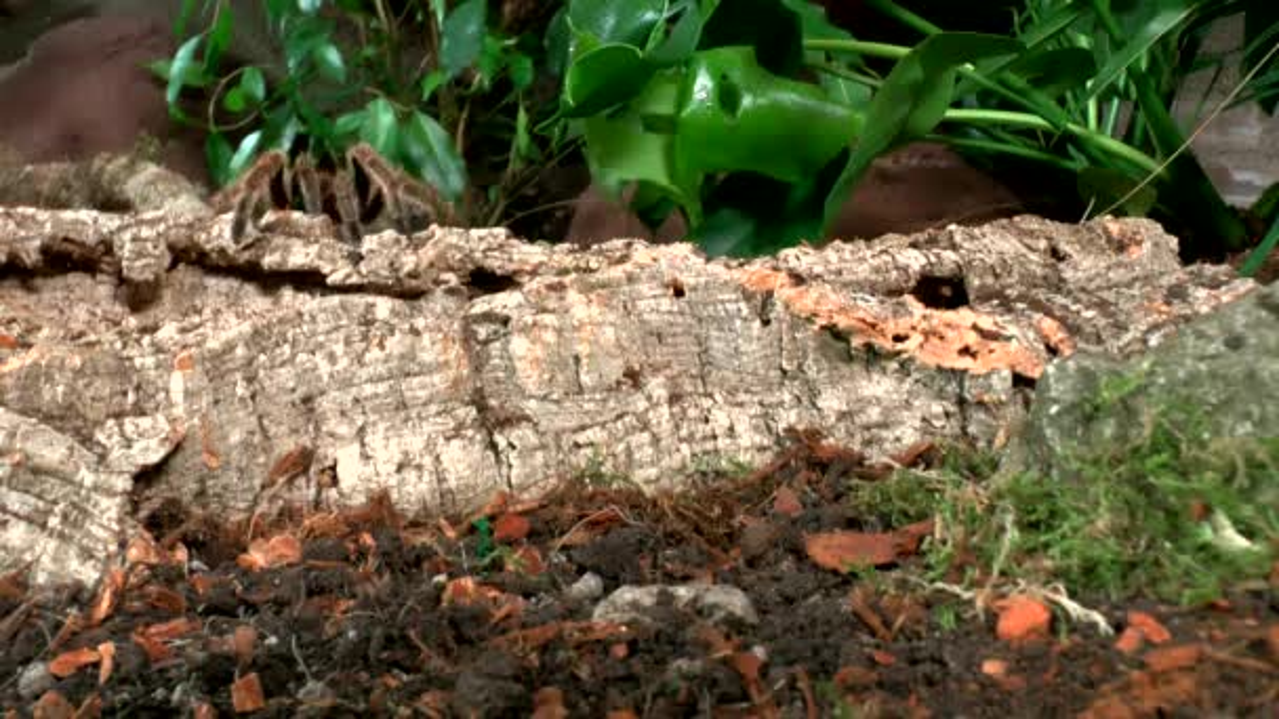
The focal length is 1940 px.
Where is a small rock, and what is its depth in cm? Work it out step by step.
Location: (680, 600)
Edges: (596, 606), (749, 602)
Size in pixels = sqrt((749 - 596)**2 + (606 - 602)**2) = 153 px
Physical size ~ 5.0 cm
Distance = focal length * physical size / size in pixels = 1940 * 5.0 / 153 = 63.4 cm
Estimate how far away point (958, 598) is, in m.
0.616
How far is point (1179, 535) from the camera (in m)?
0.612
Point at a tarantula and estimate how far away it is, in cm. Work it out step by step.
Location: (333, 194)
Edges: (221, 190), (451, 209)
Size in pixels = sqrt((451 - 221)**2 + (209 - 190)**2) = 231 px
Physical size ~ 12.4 cm
Distance = focal length * physical size / size in pixels = 1940 * 12.4 / 231 = 104.1 cm
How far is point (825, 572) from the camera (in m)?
0.656
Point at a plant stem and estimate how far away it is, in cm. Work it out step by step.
Location: (1050, 127)
Edges: (947, 110), (1158, 160)
Size in pixels = sqrt((1158 - 947)**2 + (160 - 110)**2) = 217 px
Physical size ~ 11.2 cm
Distance = focal length * physical size / size in pixels = 1940 * 11.2 / 217 = 100.1 cm
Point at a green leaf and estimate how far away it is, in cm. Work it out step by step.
Location: (914, 101)
Edges: (825, 226), (975, 34)
Size in pixels = sqrt((975 - 825)**2 + (226 - 34)**2) = 244 px
Physical size ~ 10.9 cm
Distance = focal length * physical size / size in pixels = 1940 * 10.9 / 244 = 86.7 cm
